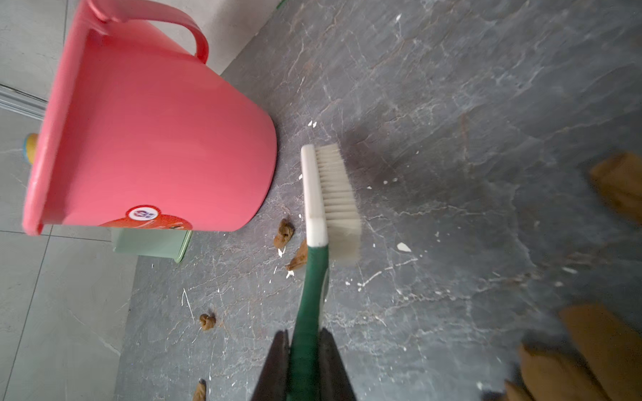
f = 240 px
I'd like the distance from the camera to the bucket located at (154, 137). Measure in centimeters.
17.4 cm

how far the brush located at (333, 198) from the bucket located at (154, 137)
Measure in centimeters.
14.4 cm

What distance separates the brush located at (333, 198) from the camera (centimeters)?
13.4 cm

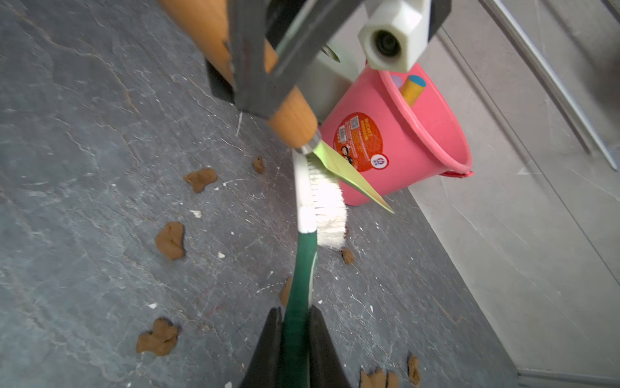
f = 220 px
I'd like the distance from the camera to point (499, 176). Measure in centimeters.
48.4 cm

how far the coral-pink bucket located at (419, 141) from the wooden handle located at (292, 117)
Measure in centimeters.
20.7 cm

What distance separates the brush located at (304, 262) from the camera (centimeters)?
9.9 cm

